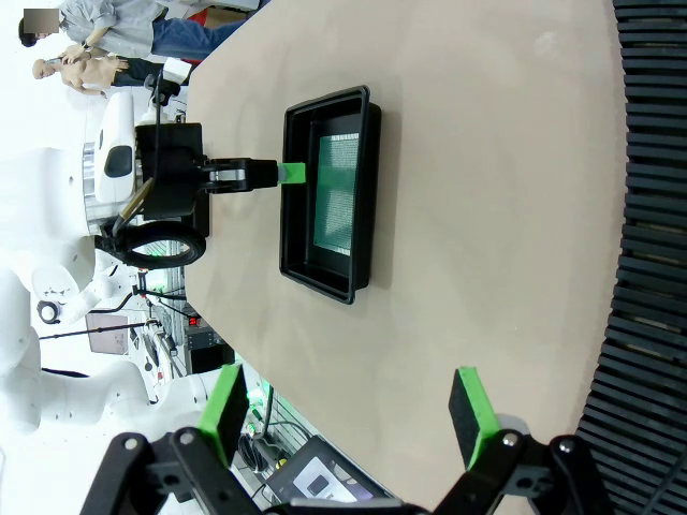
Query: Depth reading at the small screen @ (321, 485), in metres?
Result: approx. 0.636 m
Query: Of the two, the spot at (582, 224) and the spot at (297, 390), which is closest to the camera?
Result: the spot at (582, 224)
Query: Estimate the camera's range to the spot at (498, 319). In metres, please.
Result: approx. 0.251 m
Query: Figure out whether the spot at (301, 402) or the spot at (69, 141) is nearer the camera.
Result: the spot at (301, 402)
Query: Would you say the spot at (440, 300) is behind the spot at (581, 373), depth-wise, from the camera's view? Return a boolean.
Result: true
